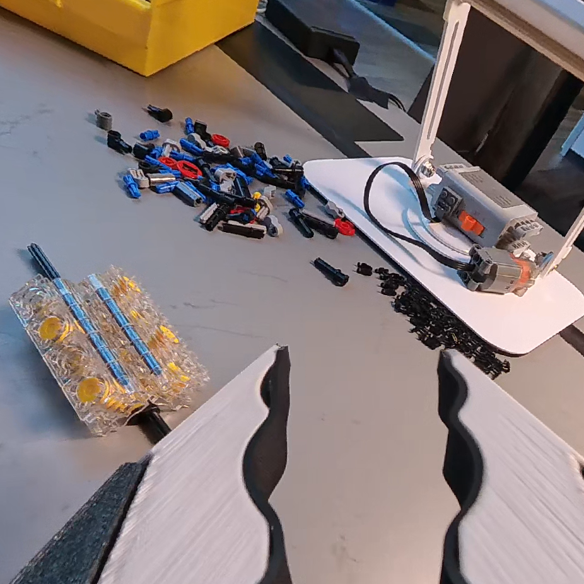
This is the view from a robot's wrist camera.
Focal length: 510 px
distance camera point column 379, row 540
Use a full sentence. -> Point column 379, row 540 appears at a camera distance of 188 millimetres.
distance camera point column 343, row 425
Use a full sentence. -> Point column 343, row 425 appears at a camera distance of 233 millimetres.
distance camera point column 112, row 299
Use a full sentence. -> Point column 112, row 299 appears at a camera distance of 228 millimetres.
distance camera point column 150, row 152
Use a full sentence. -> Point column 150, row 152 appears at a camera distance of 365 millimetres.
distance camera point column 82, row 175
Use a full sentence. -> Point column 82, row 175 appears at a camera distance of 332 millimetres.
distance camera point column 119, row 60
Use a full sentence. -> Point column 119, row 60 appears at a camera distance of 456 millimetres.
